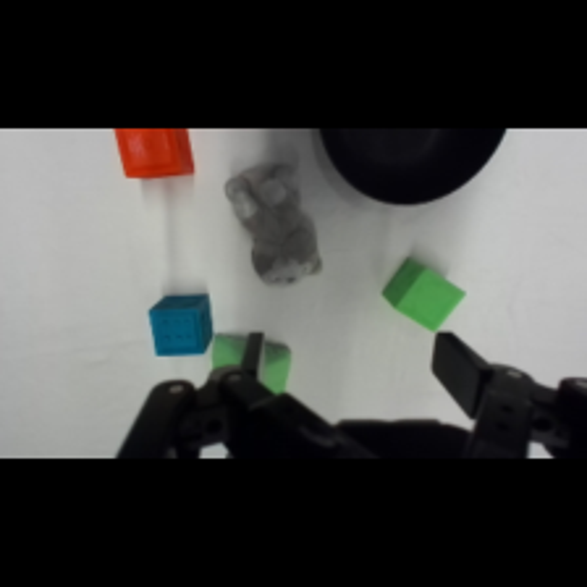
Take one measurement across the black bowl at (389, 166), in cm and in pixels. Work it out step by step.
Physical size ≈ 13.5 cm
Opposite edges: (336, 166), (483, 166)
Size in the image = 483 - 336 = 147 px
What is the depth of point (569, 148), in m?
0.348
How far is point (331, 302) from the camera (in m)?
0.394
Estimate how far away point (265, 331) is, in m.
0.404
